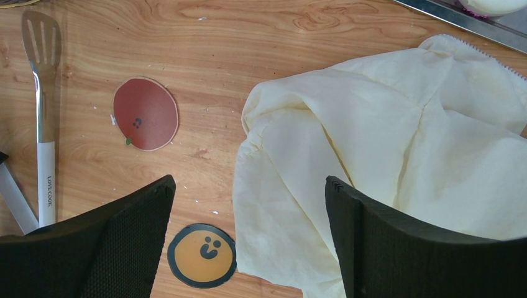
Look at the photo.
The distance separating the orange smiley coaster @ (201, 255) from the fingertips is 21.9 centimetres.
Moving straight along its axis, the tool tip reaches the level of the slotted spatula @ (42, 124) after 15.6 centimetres.
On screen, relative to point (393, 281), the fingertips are higher.
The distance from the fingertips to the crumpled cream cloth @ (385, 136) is 10.7 centimetres.
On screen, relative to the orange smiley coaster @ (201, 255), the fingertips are higher.
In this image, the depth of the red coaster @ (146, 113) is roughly 31.3 centimetres.
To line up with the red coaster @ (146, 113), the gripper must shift left.
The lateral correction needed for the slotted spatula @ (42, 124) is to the left.
